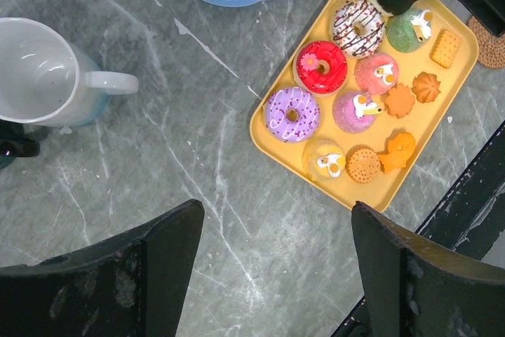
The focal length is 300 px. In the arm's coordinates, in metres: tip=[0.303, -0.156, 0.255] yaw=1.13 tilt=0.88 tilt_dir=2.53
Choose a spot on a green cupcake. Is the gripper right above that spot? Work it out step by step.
Green cupcake: pixel (406, 31)
Going straight down, the gripper lands at: (245, 178)
Gap right in the picture ≈ 0.200 m
Gap up in the picture ≈ 0.190 m
Picture right, in the arm's axes = (cos(yaw), sin(yaw)) = (cos(1.13), sin(1.13)) = (0.427, 0.904)
Picture up, in the arm's axes = (-sin(yaw), cos(yaw)) = (-0.904, 0.427)
Move = gap right × picture right + gap up × picture up = 0.200 × (0.427, 0.904) + 0.190 × (-0.904, 0.427) = (-0.086, 0.262) m
Goal = tip + move = (0.303, -0.156) + (-0.086, 0.262) = (0.217, 0.106) m
Length of the move = √((-0.086)² + 0.262²) = 0.276 m
Lined up (within 0.02 m)? 0.276 ≥ 0.02, so no
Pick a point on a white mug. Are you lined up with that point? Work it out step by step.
White mug: pixel (34, 70)
Going straight down, the gripper lands at: (245, 178)
Gap right in the picture ≈ -0.218 m
Gap up in the picture ≈ 0.111 m
Picture right, in the arm's axes = (cos(yaw), sin(yaw)) = (cos(1.13), sin(1.13)) = (0.427, 0.904)
Picture up, in the arm's axes = (-sin(yaw), cos(yaw)) = (-0.904, 0.427)
Move = gap right × picture right + gap up × picture up = -0.218 × (0.427, 0.904) + 0.111 × (-0.904, 0.427) = (-0.193, -0.150) m
Goal = tip + move = (0.303, -0.156) + (-0.193, -0.150) = (0.110, -0.306) m
Length of the move = √((-0.193)² + (-0.150)²) = 0.244 m
Lined up (within 0.02 m)? 0.244 ≥ 0.02, so no
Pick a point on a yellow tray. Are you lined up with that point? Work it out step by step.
Yellow tray: pixel (413, 130)
Going straight down, the gripper lands at: (245, 178)
Gap right in the picture ≈ 0.236 m
Gap up in the picture ≈ 0.068 m
Picture right, in the arm's axes = (cos(yaw), sin(yaw)) = (cos(1.13), sin(1.13)) = (0.427, 0.904)
Picture up, in the arm's axes = (-sin(yaw), cos(yaw)) = (-0.904, 0.427)
Move = gap right × picture right + gap up × picture up = 0.236 × (0.427, 0.904) + 0.068 × (-0.904, 0.427) = (0.039, 0.242) m
Goal = tip + move = (0.303, -0.156) + (0.039, 0.242) = (0.342, 0.086) m
Length of the move = √(0.039² + 0.242²) = 0.245 m
Lined up (within 0.02 m)? 0.245 ≥ 0.02, so no
